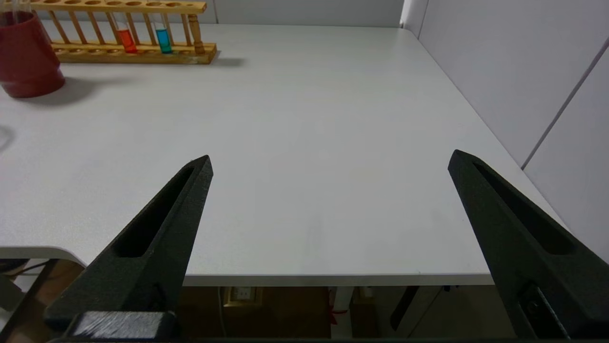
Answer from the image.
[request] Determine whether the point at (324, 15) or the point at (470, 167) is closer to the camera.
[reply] The point at (470, 167) is nearer the lens.
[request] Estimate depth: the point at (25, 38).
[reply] It's about 38.1 cm away.
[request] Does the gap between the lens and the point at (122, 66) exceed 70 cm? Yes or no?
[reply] no
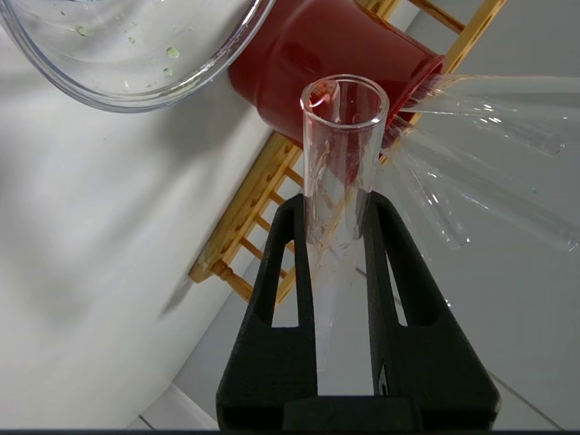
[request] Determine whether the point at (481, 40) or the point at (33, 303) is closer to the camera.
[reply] The point at (33, 303) is nearer the lens.
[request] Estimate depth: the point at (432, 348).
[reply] It's about 8.6 cm away.
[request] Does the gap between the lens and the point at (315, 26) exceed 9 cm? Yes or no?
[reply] yes
